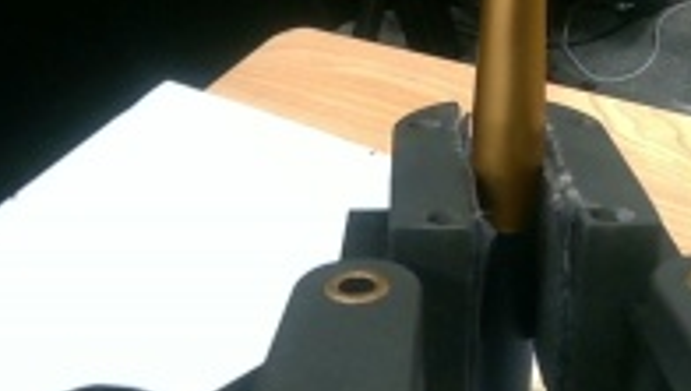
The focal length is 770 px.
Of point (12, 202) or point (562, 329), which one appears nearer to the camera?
point (562, 329)

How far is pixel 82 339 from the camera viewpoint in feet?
1.226

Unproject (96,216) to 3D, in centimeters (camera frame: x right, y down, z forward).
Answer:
(-13.5, 1.2, 44.2)

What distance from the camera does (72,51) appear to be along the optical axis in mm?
1063

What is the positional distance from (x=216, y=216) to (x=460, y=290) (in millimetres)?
333

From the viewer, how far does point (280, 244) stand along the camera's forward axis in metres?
0.374

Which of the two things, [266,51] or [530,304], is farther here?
[266,51]

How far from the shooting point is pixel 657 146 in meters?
0.361

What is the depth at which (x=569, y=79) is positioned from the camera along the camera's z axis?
1537 mm

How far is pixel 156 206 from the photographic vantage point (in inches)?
16.98

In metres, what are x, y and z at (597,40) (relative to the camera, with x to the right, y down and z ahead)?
(0.544, -0.334, 1.596)

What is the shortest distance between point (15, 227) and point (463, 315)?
1.396 ft

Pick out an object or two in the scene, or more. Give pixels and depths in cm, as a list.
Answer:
- slim gold-tipped pen [509,19]: 9.7 cm

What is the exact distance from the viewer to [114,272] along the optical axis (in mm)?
403

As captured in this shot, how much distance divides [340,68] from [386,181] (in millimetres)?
153

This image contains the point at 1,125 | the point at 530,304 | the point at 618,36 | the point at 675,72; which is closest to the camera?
the point at 530,304

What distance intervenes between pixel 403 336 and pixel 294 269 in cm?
29.3

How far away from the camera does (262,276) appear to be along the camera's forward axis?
1.188 feet
